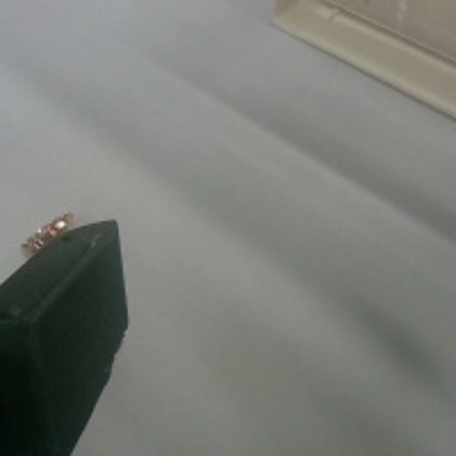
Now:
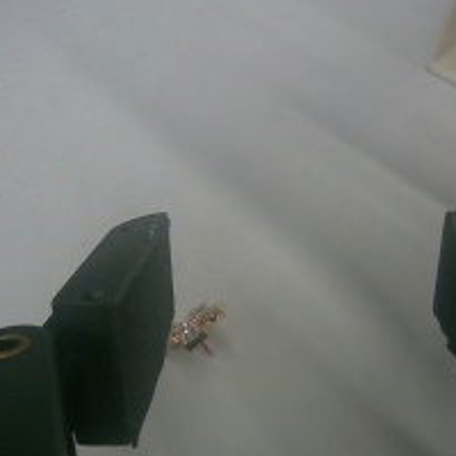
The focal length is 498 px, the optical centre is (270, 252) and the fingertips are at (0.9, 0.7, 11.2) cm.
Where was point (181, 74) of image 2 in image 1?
[54, 33]
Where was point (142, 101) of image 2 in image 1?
[18, 57]
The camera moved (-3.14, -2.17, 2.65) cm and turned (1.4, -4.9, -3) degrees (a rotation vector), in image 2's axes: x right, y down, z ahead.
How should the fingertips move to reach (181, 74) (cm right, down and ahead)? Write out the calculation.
In image 1: (54, 33)
Lens distortion: small
Corrected for the turn = (54, 33) rotated by (-1.4, 4.9, 3) degrees = (116, 45)
Shift in x = 116 - 181 = -65 px
Pixels from centre = 116 - 270 = -154 px
Depth = (focal length * move right - pixels from centre * move ahead) / shift = (498 * (-3.14) - (-154) * 2.65) / (-65) = (-1563.72 - (-408.1)) / (-65) = -1155.62 / (-65) = 17.8 cm
Right of the camera = (x - centre x) * depth / focal length = (181 - 270) * 17.8 / 498 = -3.2 cm
Down from the camera = (y - centre y) * depth / focal length = (74 - 252) * 17.8 / 498 = -6.4 cm
Offset = (right, down, depth) - fingertips = (-3.2, -6.4, 17.8) - (0.9, 0.7, 11.2) = (-4.1, -7.1, 6.6) cm
If I closed now, would that point be between the fingertips? no
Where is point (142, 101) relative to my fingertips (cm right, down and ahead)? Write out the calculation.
In image 1: (18, 57)
Lens distortion: small
Corrected for the turn = (18, 57) rotated by (-1.4, 4.9, 3) degrees = (81, 67)
Shift in x = 81 - 142 = -61 px
Pixels from centre = 81 - 270 = -189 px
Depth = (focal length * move right - pixels from centre * move ahead) / shift = (498 * (-3.14) - (-189) * 2.65) / (-61) = (-1563.72 - (-500.85)) / (-61) = -1062.87 / (-61) = 17.4 cm
Right of the camera = (x - centre x) * depth / focal length = (142 - 270) * 17.4 / 498 = -4.5 cm
Down from the camera = (y - centre y) * depth / focal length = (101 - 252) * 17.4 / 498 = -5.3 cm
Offset = (right, down, depth) - fingertips = (-4.5, -5.3, 17.4) - (0.9, 0.7, 11.2) = (-5.4, -6.0, 6.2) cm
If I closed now, would that point be between the fingertips? no
